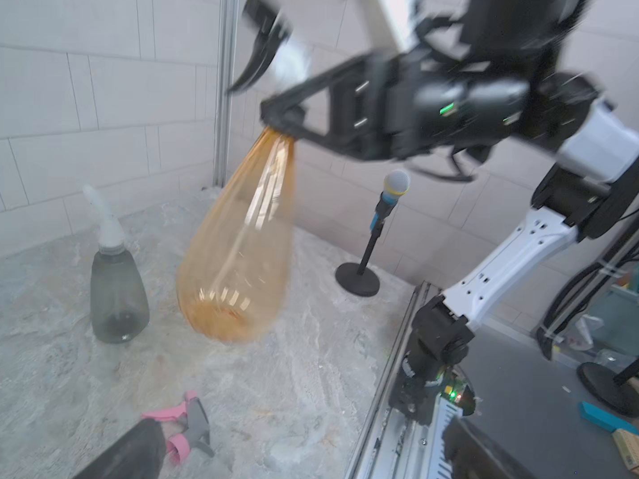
<question>Could you check if the spot at 37,269 is closer to the camera than 20 cm? Answer yes or no.</question>
<answer>no</answer>
<question>Could you check if the spot at 64,233 is closer to the camera than 47 cm? Answer yes or no.</question>
<answer>no</answer>
<question>Could you check if the spot at 541,97 is closer to the camera than 10 cm? Answer yes or no.</question>
<answer>no</answer>
<question>Could you check if the spot at 117,304 is closer to the camera than 30 cm? Answer yes or no.</question>
<answer>no</answer>
